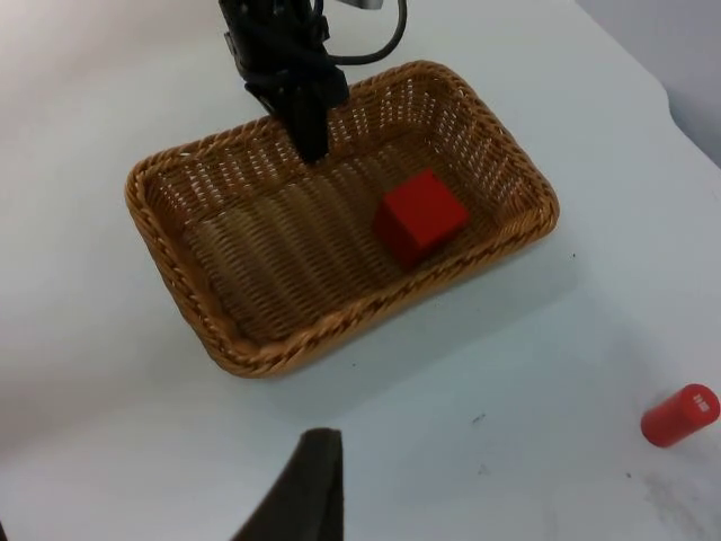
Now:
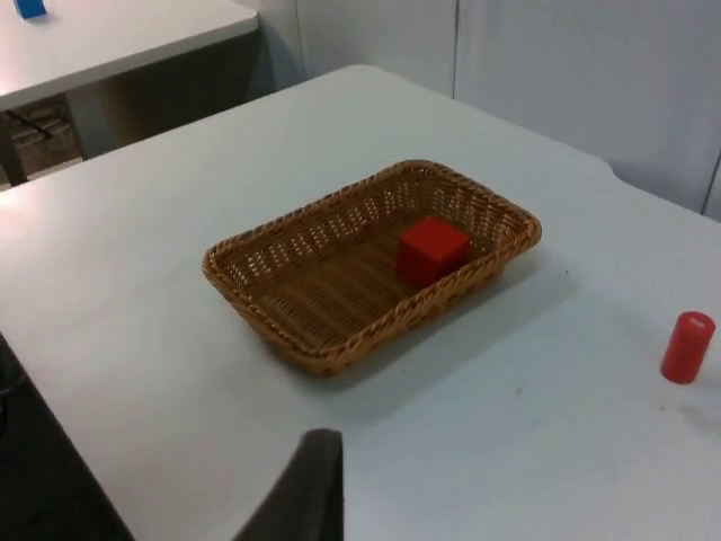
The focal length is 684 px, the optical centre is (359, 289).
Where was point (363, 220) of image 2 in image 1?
[347, 135]
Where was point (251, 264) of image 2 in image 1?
[194, 183]
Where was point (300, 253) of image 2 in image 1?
[260, 172]
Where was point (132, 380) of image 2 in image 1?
[27, 313]
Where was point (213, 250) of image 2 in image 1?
[143, 168]
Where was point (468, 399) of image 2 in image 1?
[416, 419]
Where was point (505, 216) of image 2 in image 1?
[519, 181]
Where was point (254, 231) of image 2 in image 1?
[201, 143]
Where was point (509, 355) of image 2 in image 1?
[477, 366]
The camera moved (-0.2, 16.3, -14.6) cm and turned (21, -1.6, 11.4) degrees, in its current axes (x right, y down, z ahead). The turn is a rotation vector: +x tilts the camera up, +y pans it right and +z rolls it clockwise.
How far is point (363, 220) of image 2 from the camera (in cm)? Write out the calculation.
In image 1: (347, 135)
Lens distortion: small
Corrected for the turn = (347, 135) rotated by (-21, 1.6, -11.4) degrees = (361, 391)
Disparity in y = 391 - 220 = 171 px
Pixels from centre = 391 - 289 = 102 px
Depth = (focal length * move down - pixels from centre * move ahead) / disparity = (684 * 16.3 - 102 * (-14.6)) / 171 = (11149.2 - (-1489.2)) / 171 = 12638.4 / 171 = 73.9 cm
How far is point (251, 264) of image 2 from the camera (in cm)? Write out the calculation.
In image 1: (194, 183)
Lens distortion: small
Corrected for the turn = (194, 183) rotated by (-21, 1.6, -11.4) degrees = (219, 469)
Disparity in y = 469 - 264 = 205 px
Pixels from centre = 469 - 289 = 180 px
Depth = (focal length * move down - pixels from centre * move ahead) / disparity = (684 * 16.3 - 180 * (-14.6)) / 205 = (11149.2 - (-2628)) / 205 = 13777.2 / 205 = 67.2 cm
